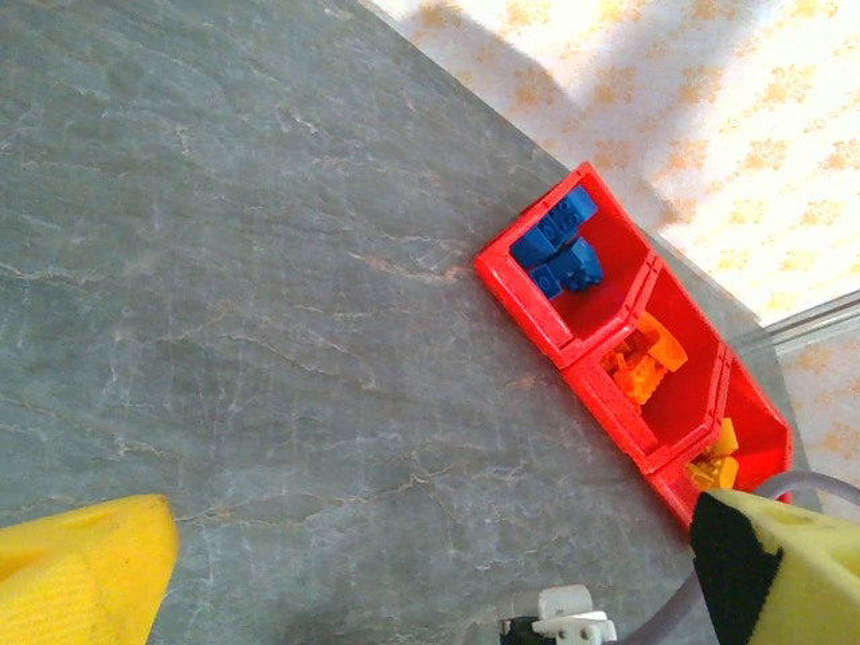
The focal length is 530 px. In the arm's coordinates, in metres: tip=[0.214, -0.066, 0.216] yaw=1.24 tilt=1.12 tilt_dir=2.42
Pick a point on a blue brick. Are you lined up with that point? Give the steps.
Blue brick: pixel (544, 276)
Spot straight below the gripper: (153, 587)
Offset right in the picture ≈ 0.272 m
Offset up in the picture ≈ 0.274 m
Picture right, in the arm's axes = (cos(yaw), sin(yaw)) = (cos(1.24), sin(1.24)) = (0.325, 0.946)
Picture up, in the arm's axes = (-sin(yaw), cos(yaw)) = (-0.946, 0.325)
Move = offset right · picture right + offset up · picture up = 0.272 · (0.325, 0.946) + 0.274 · (-0.946, 0.325) = (-0.171, 0.346) m
Target = tip + move = (0.214, -0.066) + (-0.171, 0.346) = (0.043, 0.280) m
Distance to move = √((-0.171)² + 0.346²) = 0.386 m
Lined up (within 0.02 m)? 0.386 ≥ 0.02, so no
